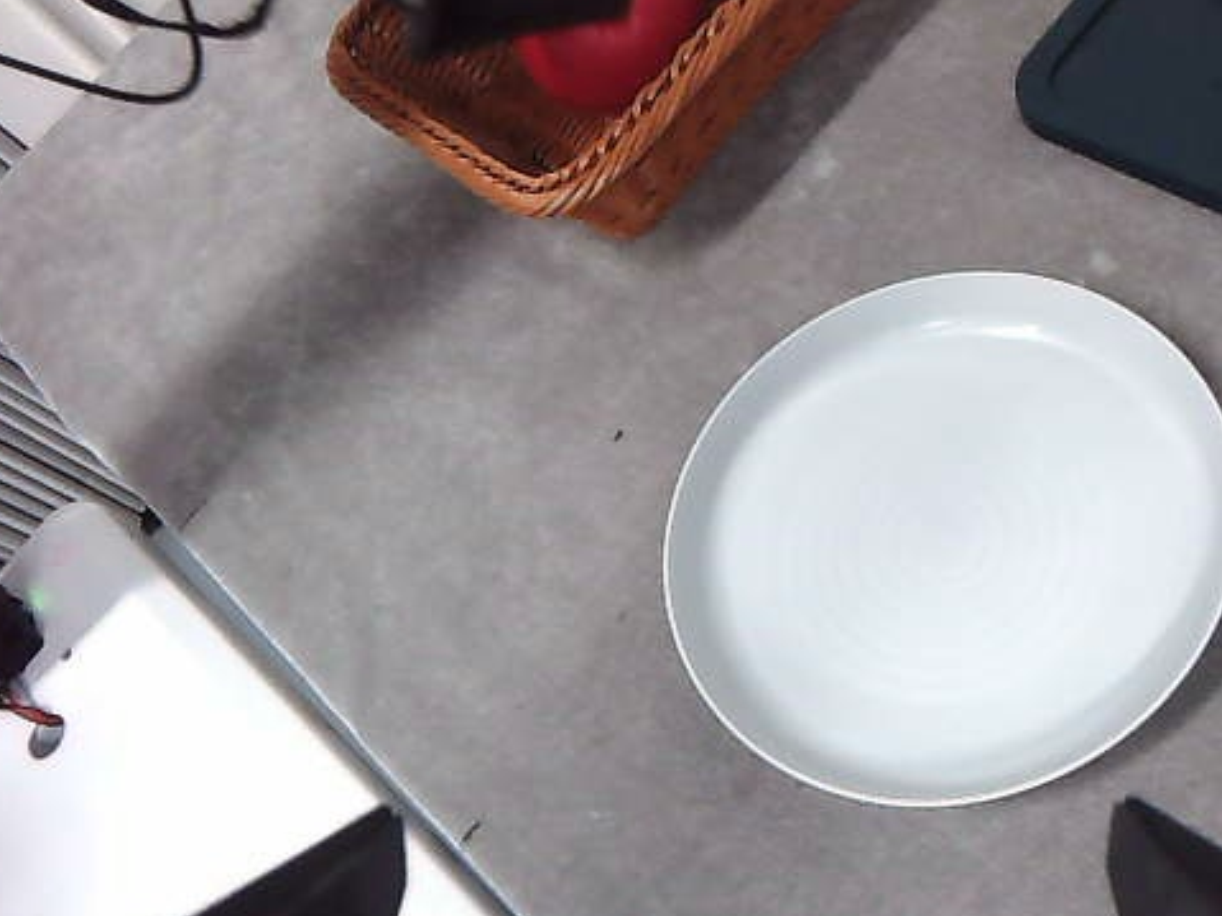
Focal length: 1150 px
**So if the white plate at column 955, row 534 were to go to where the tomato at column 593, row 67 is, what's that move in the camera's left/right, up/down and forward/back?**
13.2 cm to the left, 19.1 cm up and 8.9 cm forward

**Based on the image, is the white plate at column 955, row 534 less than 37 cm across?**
yes

